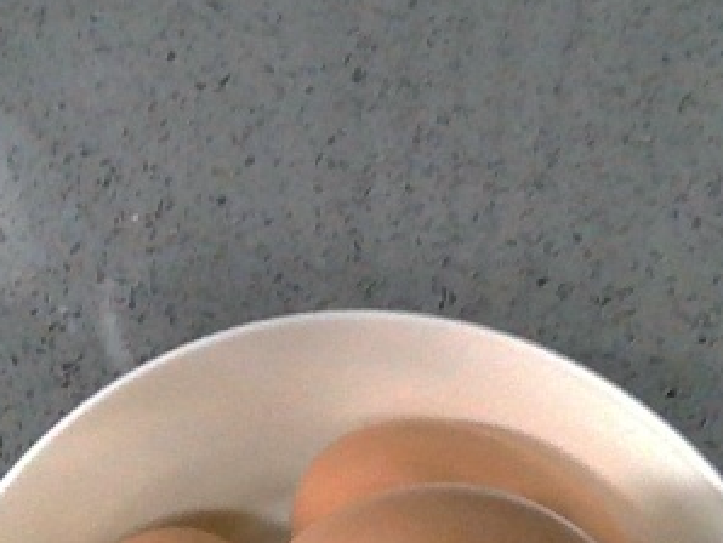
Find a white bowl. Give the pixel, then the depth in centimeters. (285, 359), 14.7 cm
